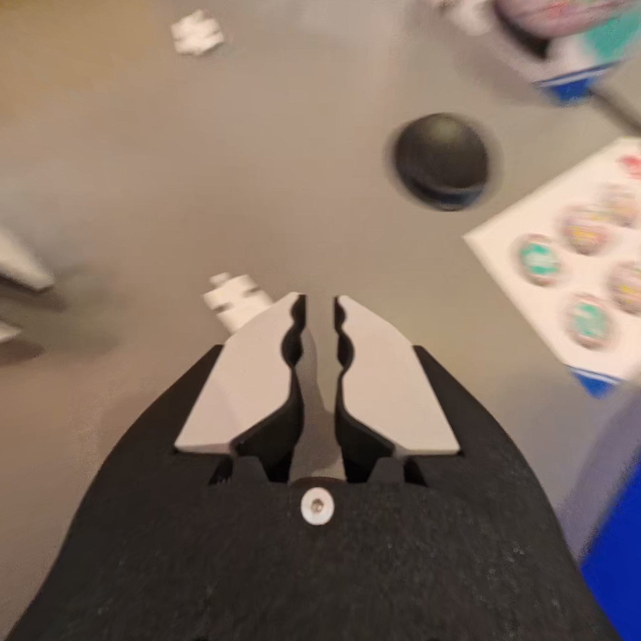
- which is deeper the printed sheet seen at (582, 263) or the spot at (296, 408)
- the printed sheet seen at (582, 263)
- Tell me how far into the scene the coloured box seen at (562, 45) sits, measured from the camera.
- 8.9 inches
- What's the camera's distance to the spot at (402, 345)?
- 3.7 inches
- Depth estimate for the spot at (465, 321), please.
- 7.7 inches
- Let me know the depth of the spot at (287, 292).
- 7.4 inches
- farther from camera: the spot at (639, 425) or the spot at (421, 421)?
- the spot at (639, 425)
